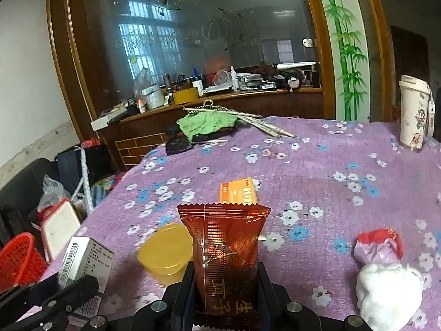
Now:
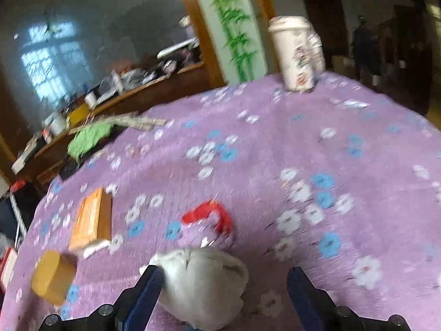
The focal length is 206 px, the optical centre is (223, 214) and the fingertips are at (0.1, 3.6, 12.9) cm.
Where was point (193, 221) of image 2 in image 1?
[368, 242]
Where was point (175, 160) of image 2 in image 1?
[323, 178]
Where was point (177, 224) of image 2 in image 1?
[344, 241]
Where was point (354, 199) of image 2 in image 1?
out of view
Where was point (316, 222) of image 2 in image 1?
[440, 266]
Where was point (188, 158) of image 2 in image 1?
[337, 181]
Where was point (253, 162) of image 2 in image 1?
[394, 205]
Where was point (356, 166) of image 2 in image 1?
out of view
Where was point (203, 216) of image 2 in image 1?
[380, 241]
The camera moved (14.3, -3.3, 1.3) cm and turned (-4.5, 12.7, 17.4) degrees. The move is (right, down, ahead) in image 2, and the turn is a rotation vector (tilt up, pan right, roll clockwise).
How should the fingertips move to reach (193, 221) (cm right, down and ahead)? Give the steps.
Same point in image 1: (368, 242)
Lens distortion: too large to triangulate
Depth by eye ≈ 19.2 cm
Right of the camera = (x - centre x) * depth / focal length = (193 - 223) * 19.2 / 206 = -2.8 cm
Down from the camera = (y - centre y) * depth / focal length = (221 - 214) * 19.2 / 206 = 0.7 cm
From the fingertips = (right, down, depth) - fingertips = (-2.8, 0.7, 19.2) - (0.1, 3.6, 12.9) = (-2.9, -2.9, 6.3) cm
Between the fingers? no
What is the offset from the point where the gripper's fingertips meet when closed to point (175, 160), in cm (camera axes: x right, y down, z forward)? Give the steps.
Same point in image 1: (323, 178)
Lens distortion: too large to triangulate
Depth by eye ≈ 31.5 cm
Right of the camera ≈ -7.7 cm
Down from the camera ≈ -8.6 cm
From the fingertips = (right, down, depth) - fingertips = (-7.7, -8.6, 31.5) - (0.1, 3.6, 12.9) = (-7.8, -12.2, 18.6) cm
Between the fingers? no
